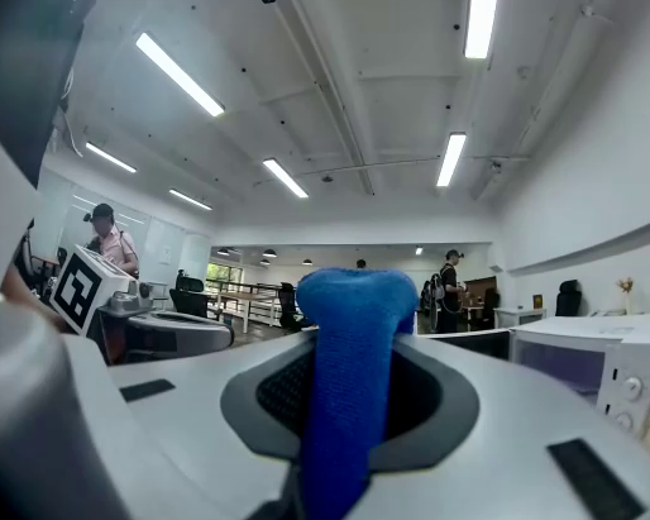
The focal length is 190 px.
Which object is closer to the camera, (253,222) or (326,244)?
(326,244)

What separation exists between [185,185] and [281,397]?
615.0 cm

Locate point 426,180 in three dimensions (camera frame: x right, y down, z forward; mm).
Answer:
(2062, -1609, 3321)

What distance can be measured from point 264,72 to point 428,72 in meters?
1.98

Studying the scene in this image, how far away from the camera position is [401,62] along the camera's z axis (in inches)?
51.12

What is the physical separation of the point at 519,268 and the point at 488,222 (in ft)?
3.95

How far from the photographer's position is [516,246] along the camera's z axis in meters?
2.37

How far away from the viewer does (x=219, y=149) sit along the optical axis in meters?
3.19

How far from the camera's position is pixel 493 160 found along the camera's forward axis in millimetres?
1867

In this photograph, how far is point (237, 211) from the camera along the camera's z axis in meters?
5.49

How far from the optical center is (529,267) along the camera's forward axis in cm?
210.7

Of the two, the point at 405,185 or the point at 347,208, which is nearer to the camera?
the point at 405,185

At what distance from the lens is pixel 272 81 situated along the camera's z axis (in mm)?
1843

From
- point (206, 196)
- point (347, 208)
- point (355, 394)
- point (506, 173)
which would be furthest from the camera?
point (206, 196)

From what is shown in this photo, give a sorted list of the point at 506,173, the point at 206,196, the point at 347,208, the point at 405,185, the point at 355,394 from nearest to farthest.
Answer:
the point at 355,394, the point at 506,173, the point at 405,185, the point at 347,208, the point at 206,196

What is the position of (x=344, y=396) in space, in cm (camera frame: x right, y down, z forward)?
(0.7, 6.4, 8.1)

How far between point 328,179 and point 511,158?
9.322ft

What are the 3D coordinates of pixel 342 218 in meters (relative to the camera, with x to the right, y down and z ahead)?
(0.383, -0.955, 4.280)

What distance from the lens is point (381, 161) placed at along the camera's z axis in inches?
121.46

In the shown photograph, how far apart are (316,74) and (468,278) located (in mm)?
4884

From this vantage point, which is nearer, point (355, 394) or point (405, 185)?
point (355, 394)

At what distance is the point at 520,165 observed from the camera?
1.84m

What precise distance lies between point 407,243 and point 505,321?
238.9 cm
